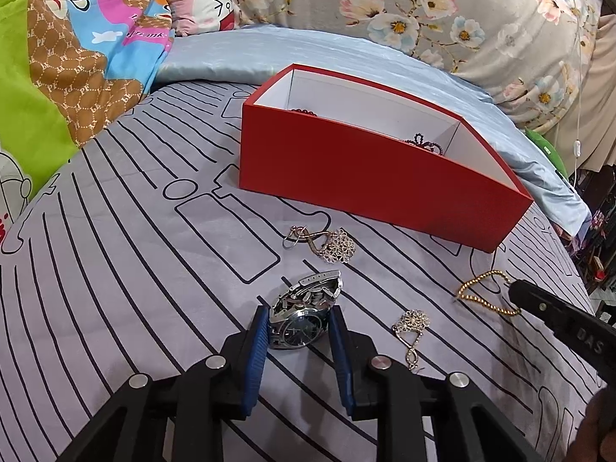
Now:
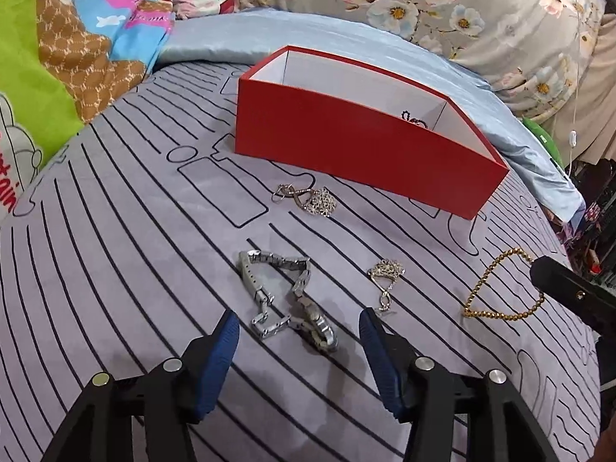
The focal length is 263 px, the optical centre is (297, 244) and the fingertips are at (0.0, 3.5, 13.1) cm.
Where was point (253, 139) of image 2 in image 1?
[259, 172]
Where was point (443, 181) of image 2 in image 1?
[466, 215]
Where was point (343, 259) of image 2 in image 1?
[365, 315]
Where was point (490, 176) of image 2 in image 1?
[512, 206]
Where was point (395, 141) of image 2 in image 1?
[411, 170]
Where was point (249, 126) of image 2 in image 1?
[255, 158]
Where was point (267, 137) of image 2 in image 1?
[275, 171]
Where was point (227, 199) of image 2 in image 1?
[233, 247]
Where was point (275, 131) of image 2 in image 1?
[284, 165]
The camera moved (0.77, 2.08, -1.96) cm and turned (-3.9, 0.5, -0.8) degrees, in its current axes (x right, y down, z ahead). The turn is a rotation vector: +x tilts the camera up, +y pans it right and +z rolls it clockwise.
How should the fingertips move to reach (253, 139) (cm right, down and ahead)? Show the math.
In image 1: (259, 172)
Lens distortion: too large to triangulate
Estimated depth: about 18.9 cm
Right of the camera: about -3.4 cm
Down from the camera: about -8.1 cm
From the fingertips = (right, down, depth) - fingertips = (-3.4, -8.1, 18.9) - (0.0, 3.5, 13.1) = (-3.4, -11.6, 5.8) cm
Between the fingers? no
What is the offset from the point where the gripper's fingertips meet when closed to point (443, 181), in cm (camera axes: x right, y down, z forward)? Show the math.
In image 1: (466, 215)
Lens distortion: too large to triangulate
Estimated depth: about 18.7 cm
Right of the camera: about 12.0 cm
Down from the camera: about -5.2 cm
From the fingertips = (right, down, depth) - fingertips = (12.0, -5.2, 18.7) - (0.0, 3.5, 13.1) = (12.0, -8.7, 5.6) cm
Between the fingers? no
